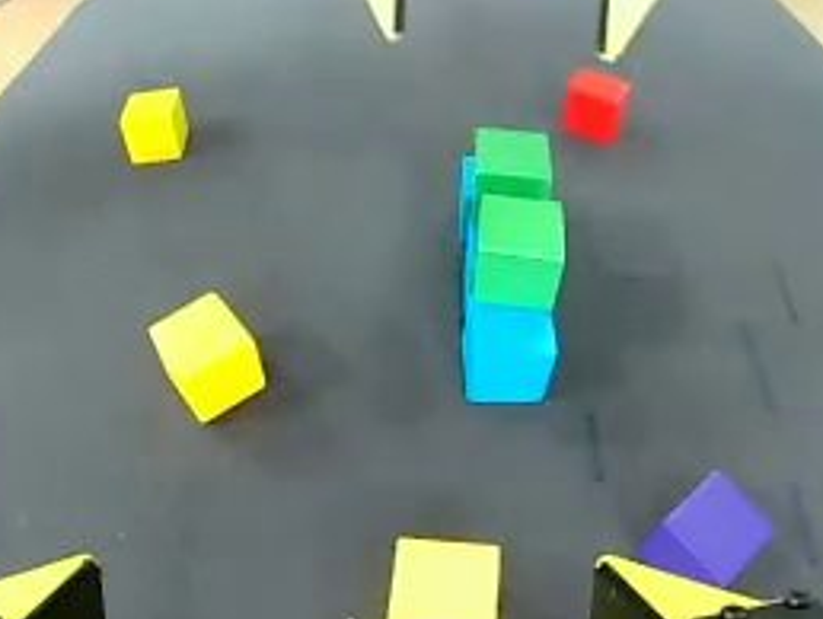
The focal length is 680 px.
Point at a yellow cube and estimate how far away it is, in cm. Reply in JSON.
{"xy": [205, 346], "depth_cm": 23.7}
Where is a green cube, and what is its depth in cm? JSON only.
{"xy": [518, 272], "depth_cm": 22.7}
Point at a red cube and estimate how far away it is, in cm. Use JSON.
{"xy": [594, 106], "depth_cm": 34.7}
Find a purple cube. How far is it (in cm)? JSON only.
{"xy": [716, 531], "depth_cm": 18.4}
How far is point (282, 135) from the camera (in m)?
0.372
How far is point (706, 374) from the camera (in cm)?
25.8
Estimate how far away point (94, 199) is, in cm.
34.5
